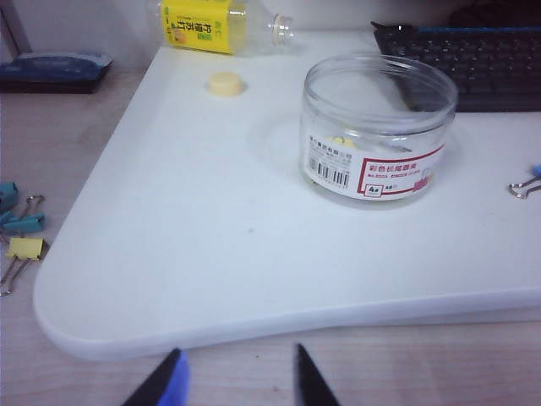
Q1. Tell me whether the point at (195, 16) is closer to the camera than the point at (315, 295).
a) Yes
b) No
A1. b

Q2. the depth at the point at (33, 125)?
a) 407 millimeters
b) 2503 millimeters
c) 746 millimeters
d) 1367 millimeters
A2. a

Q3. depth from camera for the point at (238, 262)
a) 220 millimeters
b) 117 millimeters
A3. a

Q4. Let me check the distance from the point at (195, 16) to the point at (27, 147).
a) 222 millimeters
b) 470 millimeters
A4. a

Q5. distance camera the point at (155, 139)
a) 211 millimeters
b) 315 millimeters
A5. b

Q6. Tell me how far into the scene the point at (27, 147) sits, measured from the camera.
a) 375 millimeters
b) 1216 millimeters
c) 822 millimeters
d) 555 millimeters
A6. a

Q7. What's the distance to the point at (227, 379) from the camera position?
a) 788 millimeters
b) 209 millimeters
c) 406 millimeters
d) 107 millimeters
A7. b

